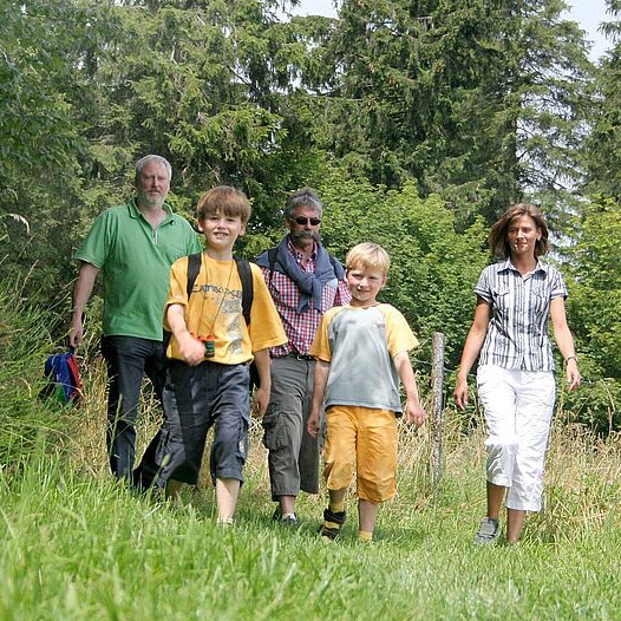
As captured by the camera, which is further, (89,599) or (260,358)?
(260,358)

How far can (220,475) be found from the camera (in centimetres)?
604

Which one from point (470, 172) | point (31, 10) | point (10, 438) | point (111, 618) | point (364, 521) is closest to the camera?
point (111, 618)

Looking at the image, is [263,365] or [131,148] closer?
[263,365]

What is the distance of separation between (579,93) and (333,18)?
8.67 metres

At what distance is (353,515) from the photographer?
344 inches

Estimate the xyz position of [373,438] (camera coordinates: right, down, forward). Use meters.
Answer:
(0.37, 0.74, 6.82)

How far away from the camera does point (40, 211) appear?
86.6 ft

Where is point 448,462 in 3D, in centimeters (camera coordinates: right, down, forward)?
(129, 143, 1109)

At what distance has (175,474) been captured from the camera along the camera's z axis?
641cm

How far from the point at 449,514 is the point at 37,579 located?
706 centimetres

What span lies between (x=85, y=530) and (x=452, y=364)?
31713 millimetres

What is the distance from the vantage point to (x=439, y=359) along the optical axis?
40.4ft

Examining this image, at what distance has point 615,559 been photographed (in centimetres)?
651

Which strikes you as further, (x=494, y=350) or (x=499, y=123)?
(x=499, y=123)

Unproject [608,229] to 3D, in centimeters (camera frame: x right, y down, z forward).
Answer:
(872, -236, 3459)

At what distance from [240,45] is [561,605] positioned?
2895 cm

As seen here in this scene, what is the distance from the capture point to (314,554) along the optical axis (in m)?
4.59

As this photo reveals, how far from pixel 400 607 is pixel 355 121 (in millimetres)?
31682

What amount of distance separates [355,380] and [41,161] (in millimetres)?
7300

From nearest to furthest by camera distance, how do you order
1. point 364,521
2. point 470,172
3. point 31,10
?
point 364,521
point 31,10
point 470,172

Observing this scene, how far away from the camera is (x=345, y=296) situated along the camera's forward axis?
7.79 metres

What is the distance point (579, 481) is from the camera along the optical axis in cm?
833
